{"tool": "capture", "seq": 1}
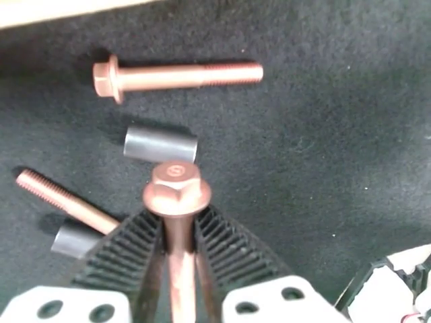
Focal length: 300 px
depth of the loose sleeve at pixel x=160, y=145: 6.2 inches
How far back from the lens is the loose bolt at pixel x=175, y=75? 5.6 inches
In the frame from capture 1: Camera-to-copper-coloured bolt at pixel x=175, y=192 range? 3.9 inches
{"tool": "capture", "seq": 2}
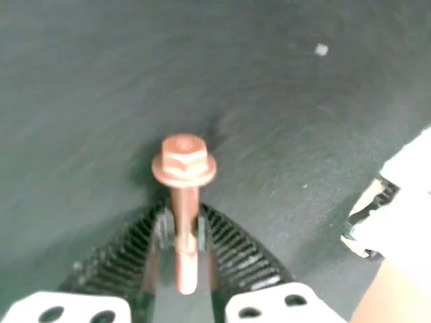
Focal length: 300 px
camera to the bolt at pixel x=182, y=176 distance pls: 4.0 inches
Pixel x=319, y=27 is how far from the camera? 4.7 inches
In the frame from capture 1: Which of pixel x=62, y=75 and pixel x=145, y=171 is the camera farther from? Pixel x=145, y=171
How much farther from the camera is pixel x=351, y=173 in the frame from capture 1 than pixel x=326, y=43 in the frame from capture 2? 2.0 inches
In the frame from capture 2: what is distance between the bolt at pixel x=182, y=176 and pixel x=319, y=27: 3.2 inches
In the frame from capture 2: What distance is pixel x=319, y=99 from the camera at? 5.6 inches
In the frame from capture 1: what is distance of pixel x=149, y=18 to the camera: 5.5 inches
